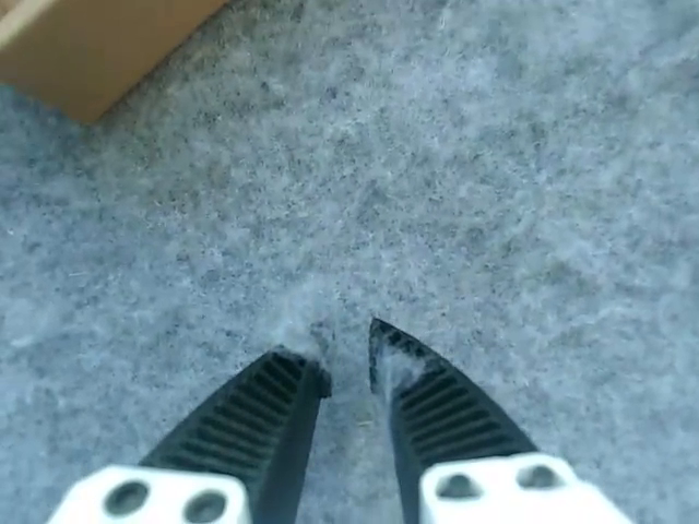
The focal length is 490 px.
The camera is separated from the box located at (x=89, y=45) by 5 in.
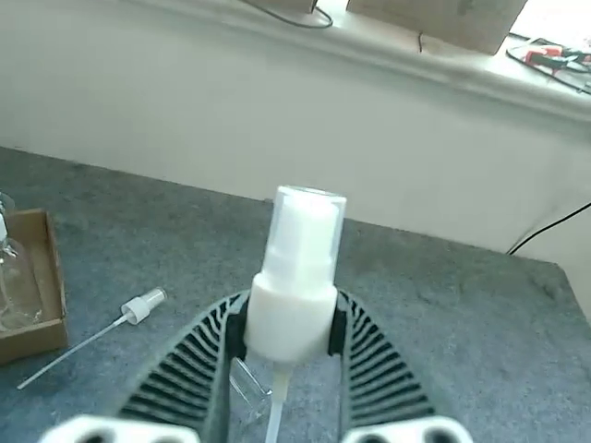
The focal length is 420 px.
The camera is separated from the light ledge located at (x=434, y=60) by 17 in.
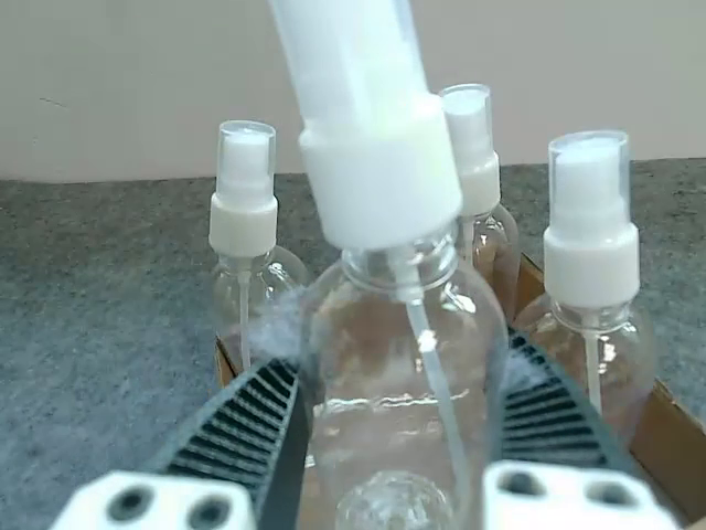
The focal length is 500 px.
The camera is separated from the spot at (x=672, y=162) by 14 in.
